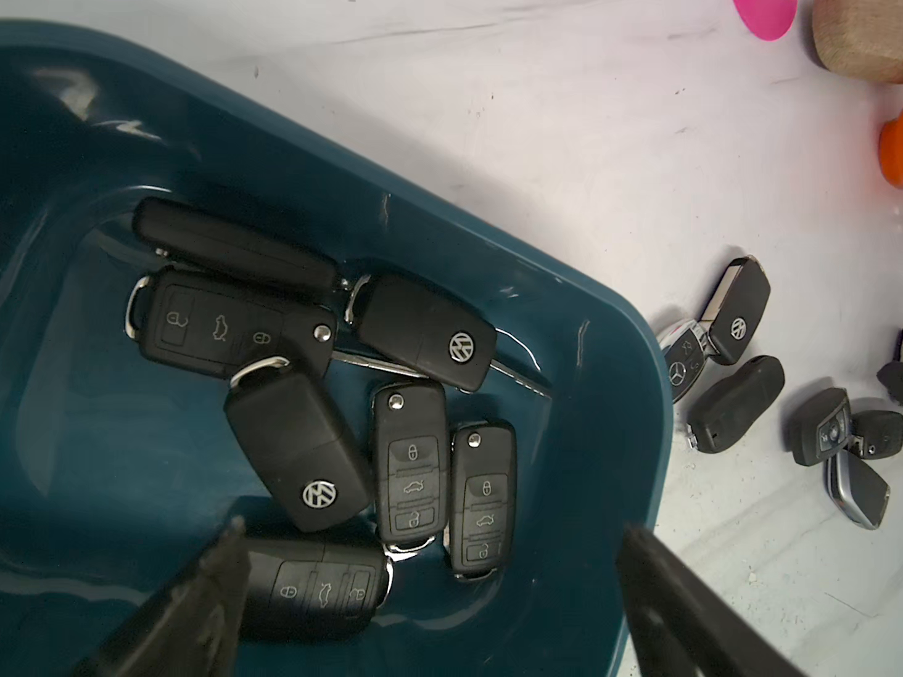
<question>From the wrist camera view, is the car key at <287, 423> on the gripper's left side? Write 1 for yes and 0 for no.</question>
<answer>1</answer>
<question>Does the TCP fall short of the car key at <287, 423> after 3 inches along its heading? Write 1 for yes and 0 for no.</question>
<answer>0</answer>
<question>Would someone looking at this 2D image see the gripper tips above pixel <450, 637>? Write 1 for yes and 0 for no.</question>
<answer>1</answer>
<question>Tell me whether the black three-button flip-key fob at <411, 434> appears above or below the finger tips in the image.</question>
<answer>above</answer>
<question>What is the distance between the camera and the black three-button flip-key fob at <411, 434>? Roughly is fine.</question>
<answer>7 inches</answer>
